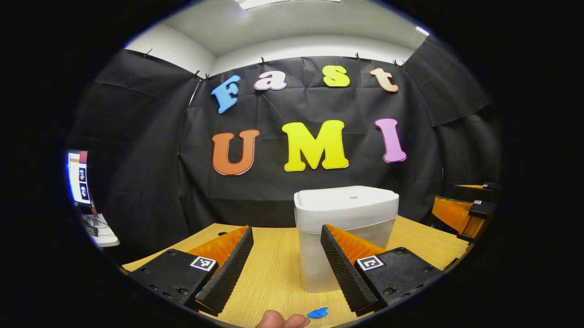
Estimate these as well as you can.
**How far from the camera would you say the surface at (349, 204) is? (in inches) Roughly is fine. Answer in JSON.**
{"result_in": 8}

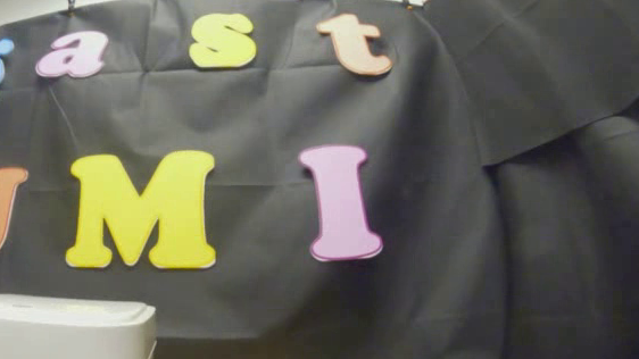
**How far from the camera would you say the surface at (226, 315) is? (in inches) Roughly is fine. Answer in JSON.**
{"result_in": 27}

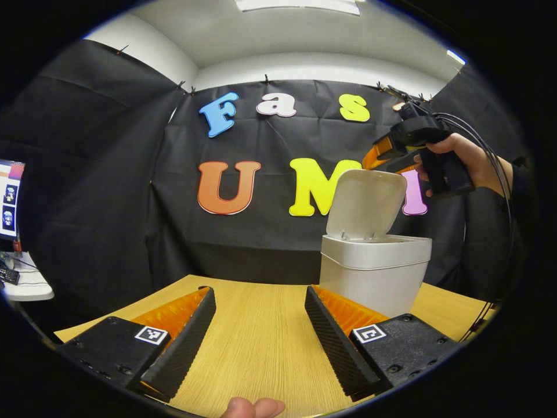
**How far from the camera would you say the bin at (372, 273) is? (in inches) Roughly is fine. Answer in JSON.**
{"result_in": 10}

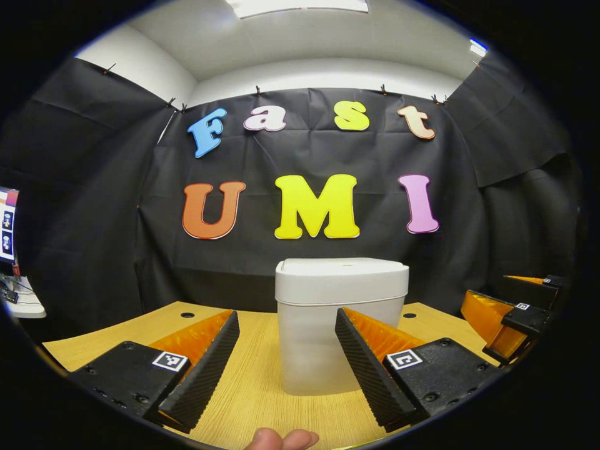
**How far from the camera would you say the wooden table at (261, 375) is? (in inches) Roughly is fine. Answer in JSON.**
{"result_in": 12}

